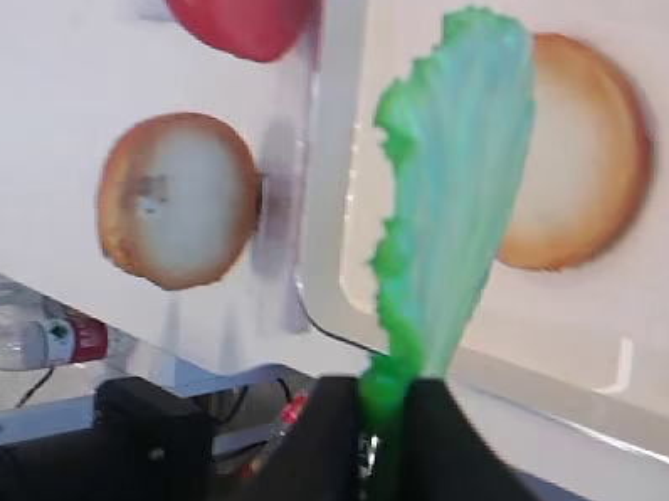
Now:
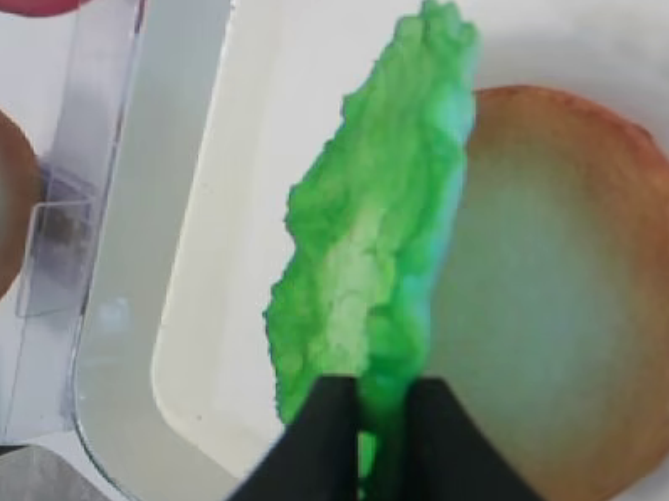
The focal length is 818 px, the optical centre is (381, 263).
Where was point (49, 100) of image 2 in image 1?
[255, 132]
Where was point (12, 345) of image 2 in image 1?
[241, 299]
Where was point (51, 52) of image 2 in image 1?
[253, 103]
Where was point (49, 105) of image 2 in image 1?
[255, 135]
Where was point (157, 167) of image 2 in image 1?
[333, 142]
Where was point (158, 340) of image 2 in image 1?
[343, 256]
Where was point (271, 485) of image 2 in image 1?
on the gripper
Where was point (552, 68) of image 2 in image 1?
[550, 21]
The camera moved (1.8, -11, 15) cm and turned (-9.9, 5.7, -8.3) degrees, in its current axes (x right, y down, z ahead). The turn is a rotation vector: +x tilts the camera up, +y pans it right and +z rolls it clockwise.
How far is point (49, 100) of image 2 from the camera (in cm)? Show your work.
In image 1: (255, 132)
Lens distortion: small
Corrected for the turn = (255, 132) rotated by (9.9, -5.7, 8.3) degrees = (195, -47)
Disparity in y = -47 − 100 = -147 px
Pixels from centre = -47 − 263 = -310 px
Depth = (focal length × move down − pixels from centre × move ahead) / disparity = (818 × (-11) − (-310) × 15) / (-147) = (-8998 − (-4650)) / (-147) = -4348 / (-147) = 29.6 cm
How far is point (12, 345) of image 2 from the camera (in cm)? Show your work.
In image 1: (241, 299)
Lens distortion: small
Corrected for the turn = (241, 299) rotated by (9.9, -5.7, 8.3) degrees = (160, 129)
Disparity in y = 129 − 345 = -216 px
Pixels from centre = 129 − 263 = -134 px
Depth = (focal length × move down − pixels from centre × move ahead) / disparity = (818 × (-11) − (-134) × 15) / (-216) = (-8998 − (-2010)) / (-216) = -6988 / (-216) = 32.4 cm
